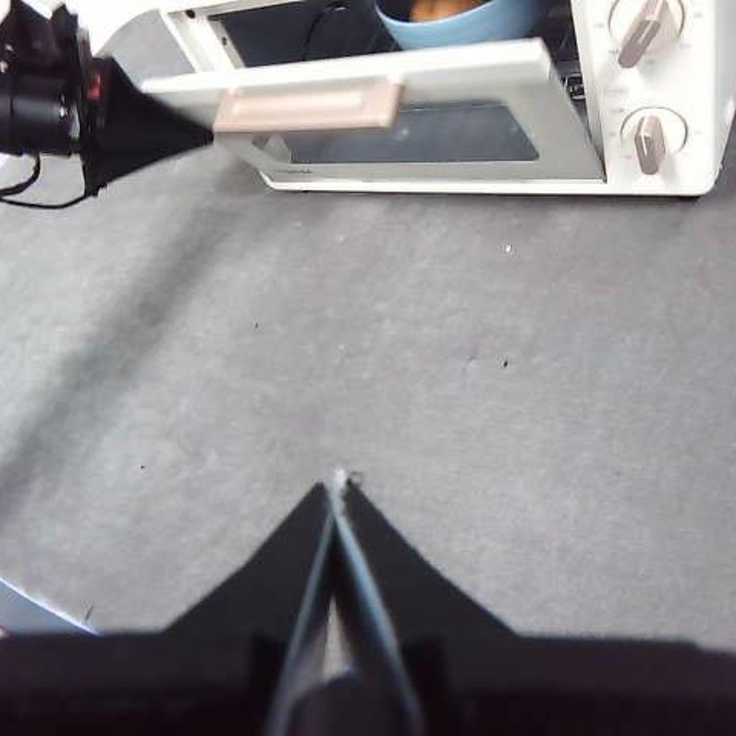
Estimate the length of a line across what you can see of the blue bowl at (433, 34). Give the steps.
True span ≈ 9.3 cm
Opposite edges: (385, 25), (534, 25)
Span in pixels = 534 - 385 = 149 px
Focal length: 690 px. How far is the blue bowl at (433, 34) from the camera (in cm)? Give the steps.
Distance from the camera = focal length × true span / span in pixels = 690 × 9.3 / 149 = 43.1 cm
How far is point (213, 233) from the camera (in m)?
0.67
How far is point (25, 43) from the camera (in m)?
0.43
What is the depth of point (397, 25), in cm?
44.3
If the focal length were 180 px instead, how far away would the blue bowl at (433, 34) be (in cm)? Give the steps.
Distance from the camera = focal length × true span / span in pixels = 180 × 9.3 / 149 = 11.2 cm
